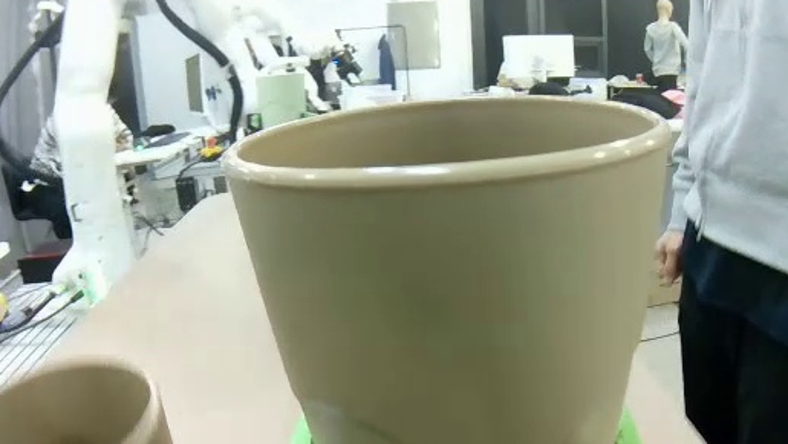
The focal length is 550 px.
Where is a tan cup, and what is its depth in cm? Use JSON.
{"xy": [452, 251], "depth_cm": 6.2}
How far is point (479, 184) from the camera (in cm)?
5.8
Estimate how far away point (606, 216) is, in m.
0.07
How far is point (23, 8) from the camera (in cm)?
339.6
